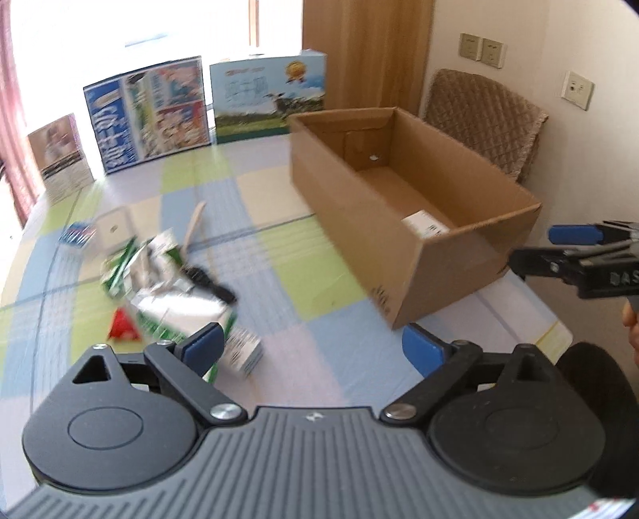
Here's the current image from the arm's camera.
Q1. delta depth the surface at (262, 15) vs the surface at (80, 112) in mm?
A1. approximately 350 millimeters

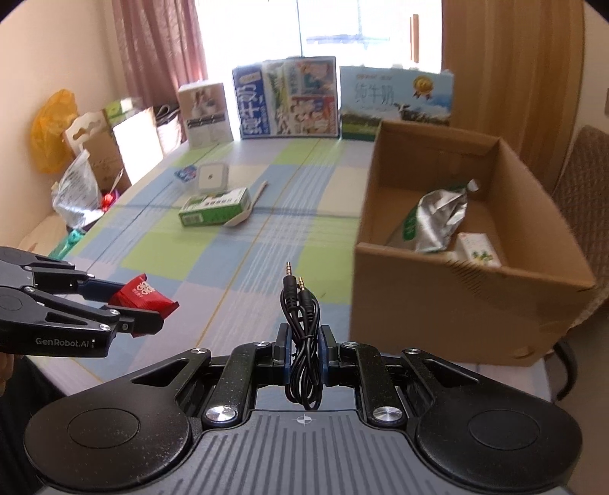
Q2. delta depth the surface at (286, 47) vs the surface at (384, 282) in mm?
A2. approximately 1182 millimeters

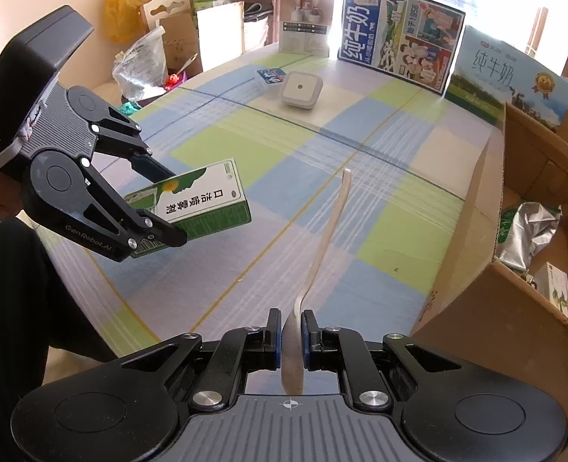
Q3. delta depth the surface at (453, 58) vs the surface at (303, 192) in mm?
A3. approximately 127 millimeters

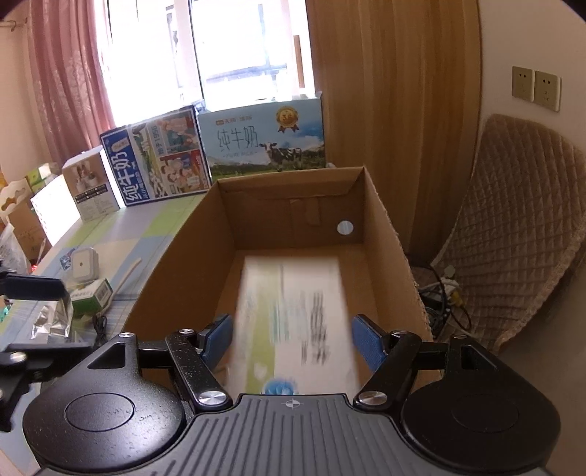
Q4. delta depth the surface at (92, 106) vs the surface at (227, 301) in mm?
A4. approximately 820 millimeters

